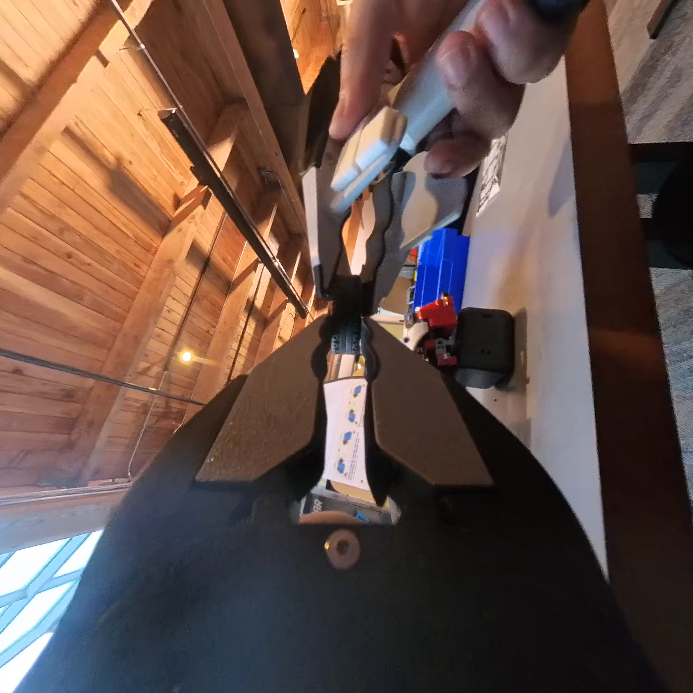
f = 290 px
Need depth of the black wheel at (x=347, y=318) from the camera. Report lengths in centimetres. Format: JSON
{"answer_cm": 13.9}
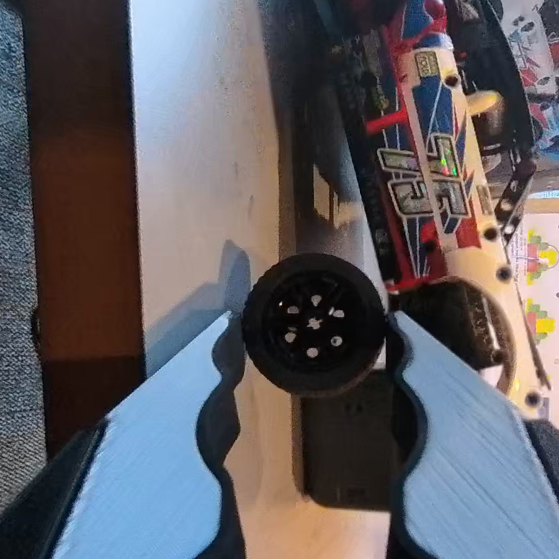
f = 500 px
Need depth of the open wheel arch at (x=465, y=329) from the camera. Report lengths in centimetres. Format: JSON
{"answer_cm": 18.0}
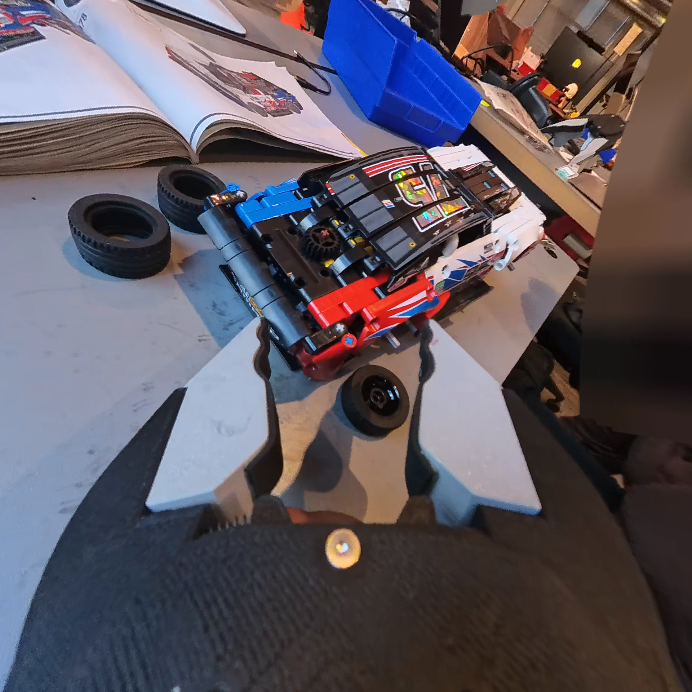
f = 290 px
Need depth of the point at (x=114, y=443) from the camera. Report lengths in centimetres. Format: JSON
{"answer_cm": 12.2}
